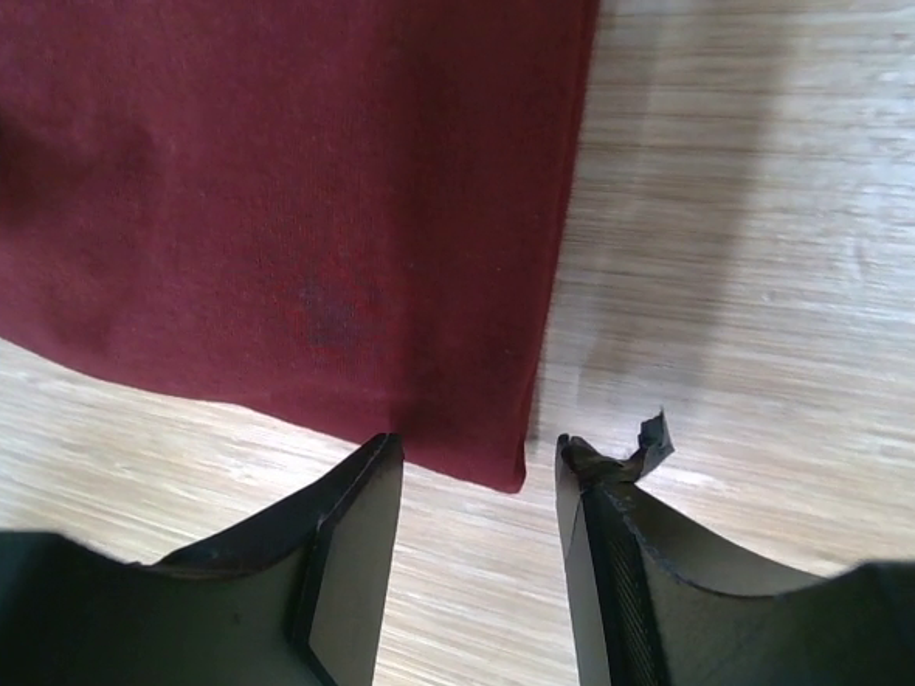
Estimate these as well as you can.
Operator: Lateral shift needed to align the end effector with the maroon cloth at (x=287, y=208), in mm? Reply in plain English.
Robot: 42 millimeters to the left to line up with the maroon cloth at (x=287, y=208).
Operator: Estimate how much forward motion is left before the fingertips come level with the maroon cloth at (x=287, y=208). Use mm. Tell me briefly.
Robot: 33 millimeters in the pointing direction.
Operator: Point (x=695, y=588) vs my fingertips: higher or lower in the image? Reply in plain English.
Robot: Point (x=695, y=588) is lower in the image.
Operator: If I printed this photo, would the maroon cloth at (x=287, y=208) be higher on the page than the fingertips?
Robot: Yes.
